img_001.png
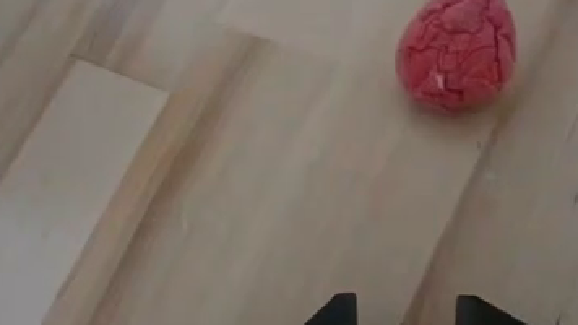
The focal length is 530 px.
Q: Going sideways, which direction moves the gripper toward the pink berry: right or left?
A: Right.
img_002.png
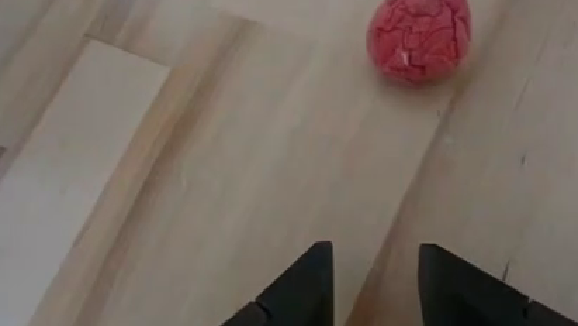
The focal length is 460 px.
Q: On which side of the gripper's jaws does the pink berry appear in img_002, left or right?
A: Right.
